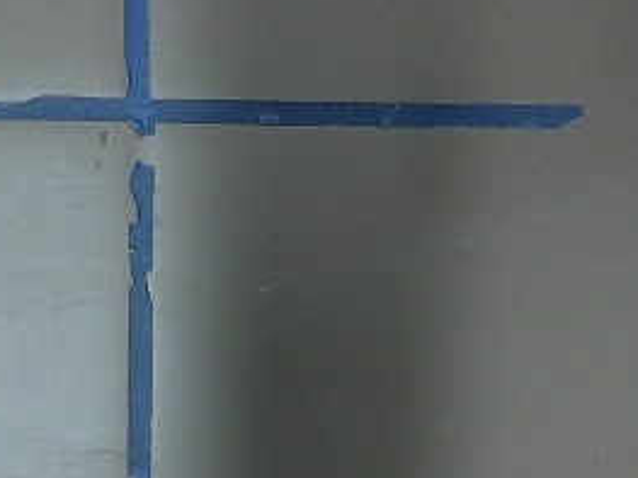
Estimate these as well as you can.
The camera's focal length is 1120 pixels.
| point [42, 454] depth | 0.48 m. |
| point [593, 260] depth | 0.49 m. |
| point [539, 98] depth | 0.47 m. |
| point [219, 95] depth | 0.46 m. |
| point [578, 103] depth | 0.48 m. |
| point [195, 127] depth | 0.46 m. |
